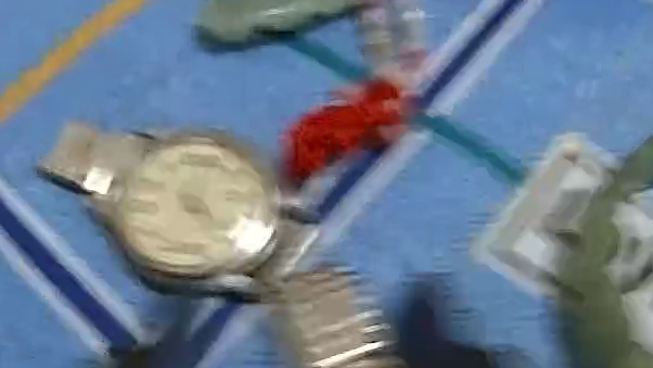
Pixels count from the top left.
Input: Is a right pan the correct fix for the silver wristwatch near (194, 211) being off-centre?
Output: no
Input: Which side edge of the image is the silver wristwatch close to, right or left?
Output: left
